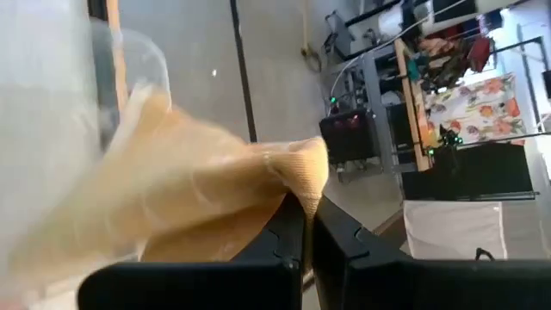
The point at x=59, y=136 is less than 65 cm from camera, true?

yep

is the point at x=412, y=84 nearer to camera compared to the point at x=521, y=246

yep

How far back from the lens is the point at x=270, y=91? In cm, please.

236 cm

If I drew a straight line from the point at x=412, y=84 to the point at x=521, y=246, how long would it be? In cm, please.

309 cm

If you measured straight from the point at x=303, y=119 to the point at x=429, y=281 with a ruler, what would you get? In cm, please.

272 cm

